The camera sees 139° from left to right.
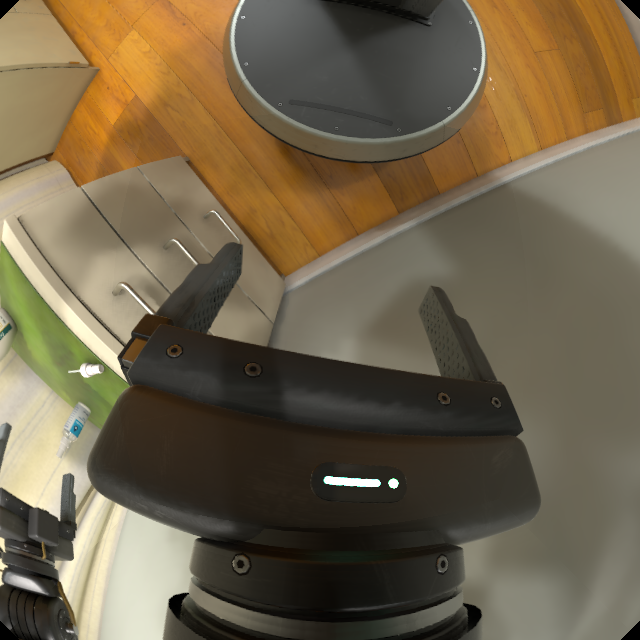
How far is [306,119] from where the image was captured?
0.375 meters

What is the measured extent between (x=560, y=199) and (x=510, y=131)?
1.098 feet

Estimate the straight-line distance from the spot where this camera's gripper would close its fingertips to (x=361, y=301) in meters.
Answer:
0.393

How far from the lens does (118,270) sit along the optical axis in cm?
32.2

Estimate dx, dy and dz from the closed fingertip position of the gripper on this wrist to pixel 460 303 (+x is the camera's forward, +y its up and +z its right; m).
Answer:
(0.221, 0.001, 0.209)

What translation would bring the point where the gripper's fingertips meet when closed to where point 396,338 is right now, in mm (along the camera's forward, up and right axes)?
(255, -54, 111)

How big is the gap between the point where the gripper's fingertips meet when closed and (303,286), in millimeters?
622

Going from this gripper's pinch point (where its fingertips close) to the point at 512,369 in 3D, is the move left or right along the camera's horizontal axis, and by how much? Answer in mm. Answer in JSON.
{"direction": "right", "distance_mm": 216}

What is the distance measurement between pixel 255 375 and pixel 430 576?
0.178 feet

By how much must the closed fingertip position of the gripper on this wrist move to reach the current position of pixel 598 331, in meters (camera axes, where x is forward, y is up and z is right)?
(0.039, -0.038, 0.323)

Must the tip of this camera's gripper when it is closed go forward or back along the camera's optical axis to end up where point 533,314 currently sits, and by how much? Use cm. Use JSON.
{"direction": "forward", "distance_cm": 12.2}

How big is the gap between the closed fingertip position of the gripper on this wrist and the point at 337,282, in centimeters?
51.4

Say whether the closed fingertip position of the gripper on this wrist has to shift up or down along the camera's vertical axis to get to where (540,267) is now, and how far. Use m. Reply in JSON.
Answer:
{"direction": "up", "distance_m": 0.058}

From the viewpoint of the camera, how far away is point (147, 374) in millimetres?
51

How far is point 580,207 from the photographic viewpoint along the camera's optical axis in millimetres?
308

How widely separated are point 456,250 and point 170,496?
551 mm

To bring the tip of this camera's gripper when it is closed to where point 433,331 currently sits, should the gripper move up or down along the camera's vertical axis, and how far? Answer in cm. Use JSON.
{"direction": "down", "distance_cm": 3.1}

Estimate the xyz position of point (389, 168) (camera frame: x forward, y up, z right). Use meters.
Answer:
(0.634, 0.420, 0.193)

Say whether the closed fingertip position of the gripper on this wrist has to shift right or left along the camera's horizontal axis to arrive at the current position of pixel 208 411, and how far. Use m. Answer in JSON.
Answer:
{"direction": "left", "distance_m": 0.033}

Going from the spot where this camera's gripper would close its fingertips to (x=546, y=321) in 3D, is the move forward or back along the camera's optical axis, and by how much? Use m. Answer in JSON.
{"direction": "forward", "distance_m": 0.102}
